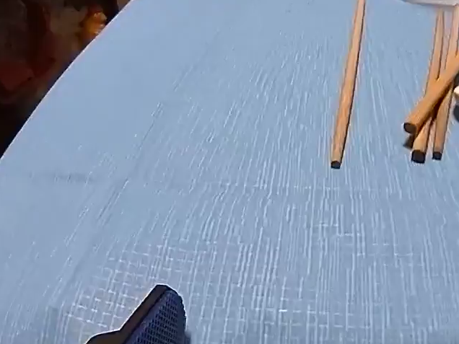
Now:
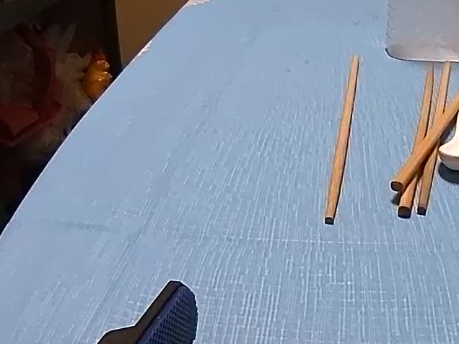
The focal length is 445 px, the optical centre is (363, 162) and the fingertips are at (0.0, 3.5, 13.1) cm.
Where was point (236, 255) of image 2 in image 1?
[231, 203]
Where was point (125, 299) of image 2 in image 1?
[106, 256]
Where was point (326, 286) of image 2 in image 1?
[332, 238]
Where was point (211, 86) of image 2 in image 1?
[208, 28]
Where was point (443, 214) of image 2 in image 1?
out of view
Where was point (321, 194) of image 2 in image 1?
[326, 136]
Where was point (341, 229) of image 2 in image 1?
[348, 174]
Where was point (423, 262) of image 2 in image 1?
[440, 212]
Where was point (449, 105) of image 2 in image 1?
out of view
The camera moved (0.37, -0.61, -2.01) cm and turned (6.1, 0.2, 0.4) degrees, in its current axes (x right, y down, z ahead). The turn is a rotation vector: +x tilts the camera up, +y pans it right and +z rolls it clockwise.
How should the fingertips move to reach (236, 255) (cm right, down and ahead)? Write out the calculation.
In image 1: (231, 203)
Lens distortion: small
Corrected for the turn = (231, 203) rotated by (-6.1, -0.2, -0.4) degrees = (228, 252)
Shift in x = 228 − 236 = -8 px, too small to triangulate
Depth by eye ≈ 18.0 cm
Right of the camera ≈ -5.4 cm
Down from the camera ≈ 4.0 cm
Offset = (right, down, depth) − fingertips = (-5.4, 4.0, 18.0) − (0.0, 3.5, 13.1) = (-5.4, 0.5, 4.9) cm
Between the fingers? no
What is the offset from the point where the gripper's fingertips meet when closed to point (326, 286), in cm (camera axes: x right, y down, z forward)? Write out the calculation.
In image 1: (332, 238)
Lens distortion: small
Corrected for the turn = (332, 238) rotated by (-6.1, -0.2, -0.4) degrees = (330, 288)
Shift in x = 330 − 326 = 4 px, too small to triangulate
Depth by eye ≈ 17.1 cm
Right of the camera ≈ -1.5 cm
Down from the camera ≈ 4.9 cm
Offset = (right, down, depth) − fingertips = (-1.5, 4.9, 17.1) − (0.0, 3.5, 13.1) = (-1.5, 1.4, 4.0) cm
Between the fingers? no
